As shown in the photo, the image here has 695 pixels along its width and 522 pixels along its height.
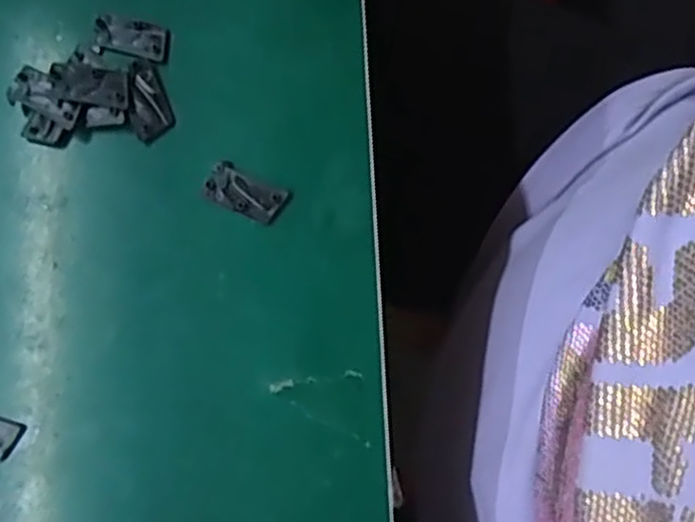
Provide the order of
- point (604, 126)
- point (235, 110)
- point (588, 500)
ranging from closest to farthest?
point (588, 500), point (235, 110), point (604, 126)

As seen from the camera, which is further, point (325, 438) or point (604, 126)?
point (604, 126)

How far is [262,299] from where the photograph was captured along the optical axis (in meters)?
0.311

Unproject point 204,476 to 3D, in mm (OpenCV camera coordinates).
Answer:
(-57, 86, 303)

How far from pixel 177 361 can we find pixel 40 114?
0.121 metres

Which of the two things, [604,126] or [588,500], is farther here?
[604,126]

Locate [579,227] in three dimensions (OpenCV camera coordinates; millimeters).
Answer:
(112, -16, 364)

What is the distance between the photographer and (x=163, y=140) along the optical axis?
0.325 meters

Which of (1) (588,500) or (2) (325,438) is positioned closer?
(1) (588,500)

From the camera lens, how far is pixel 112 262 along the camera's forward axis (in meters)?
0.314

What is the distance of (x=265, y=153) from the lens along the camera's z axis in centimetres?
32.2

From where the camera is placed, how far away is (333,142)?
12.63 inches

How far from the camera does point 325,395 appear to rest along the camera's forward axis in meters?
0.302

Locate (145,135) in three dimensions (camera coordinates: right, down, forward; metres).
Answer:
(-0.087, -0.054, 0.324)

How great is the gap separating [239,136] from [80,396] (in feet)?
0.412

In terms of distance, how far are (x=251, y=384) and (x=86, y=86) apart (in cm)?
14.4

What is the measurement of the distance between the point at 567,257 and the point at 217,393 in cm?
17.4

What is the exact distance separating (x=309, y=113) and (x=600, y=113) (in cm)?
18.6

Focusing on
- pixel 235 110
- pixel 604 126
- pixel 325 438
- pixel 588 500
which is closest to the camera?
pixel 588 500

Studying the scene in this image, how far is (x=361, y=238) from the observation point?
31.7 cm

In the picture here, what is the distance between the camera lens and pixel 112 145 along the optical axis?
32.5cm

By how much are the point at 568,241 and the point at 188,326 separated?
0.602ft

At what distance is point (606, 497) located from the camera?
0.718 ft
